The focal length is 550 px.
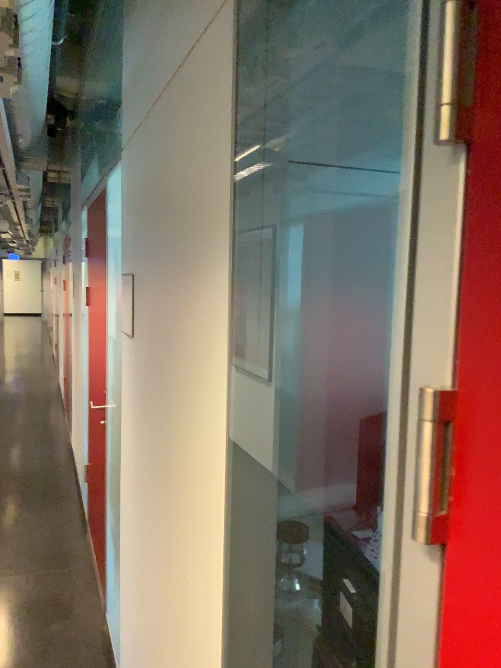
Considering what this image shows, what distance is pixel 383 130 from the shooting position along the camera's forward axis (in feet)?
6.89

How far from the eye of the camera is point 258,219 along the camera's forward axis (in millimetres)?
897

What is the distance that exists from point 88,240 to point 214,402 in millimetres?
2136

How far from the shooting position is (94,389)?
301cm

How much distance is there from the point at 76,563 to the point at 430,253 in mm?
3343

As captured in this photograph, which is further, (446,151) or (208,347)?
(208,347)

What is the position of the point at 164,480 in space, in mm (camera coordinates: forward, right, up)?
(1411, -217, -391)

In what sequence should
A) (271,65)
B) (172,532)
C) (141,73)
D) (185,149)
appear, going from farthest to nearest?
1. (141,73)
2. (172,532)
3. (185,149)
4. (271,65)

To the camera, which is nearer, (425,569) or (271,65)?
(425,569)

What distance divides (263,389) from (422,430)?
1.69ft

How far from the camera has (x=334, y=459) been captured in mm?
2289

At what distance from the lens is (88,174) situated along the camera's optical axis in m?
3.83

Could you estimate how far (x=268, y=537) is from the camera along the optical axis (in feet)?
3.17

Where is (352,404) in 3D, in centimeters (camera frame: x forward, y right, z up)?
(228, 42, -32)

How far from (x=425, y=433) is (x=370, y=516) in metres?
1.86

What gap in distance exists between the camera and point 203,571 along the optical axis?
1.07 m

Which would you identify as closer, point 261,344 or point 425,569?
point 425,569

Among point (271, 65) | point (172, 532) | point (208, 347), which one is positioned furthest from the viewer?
point (172, 532)

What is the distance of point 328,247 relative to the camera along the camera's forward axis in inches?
37.8

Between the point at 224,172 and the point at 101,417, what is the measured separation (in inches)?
94.2

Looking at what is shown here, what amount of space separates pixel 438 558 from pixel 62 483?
4.41 metres

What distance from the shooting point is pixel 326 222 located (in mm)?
952

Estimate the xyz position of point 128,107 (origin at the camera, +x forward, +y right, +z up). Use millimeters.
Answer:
(1957, -430, 776)
